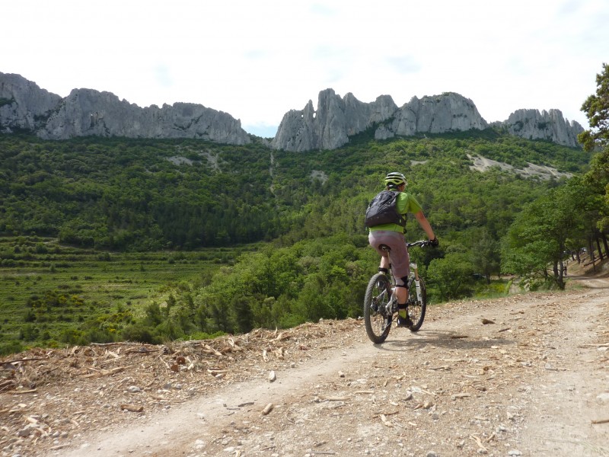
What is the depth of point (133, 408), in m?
3.732
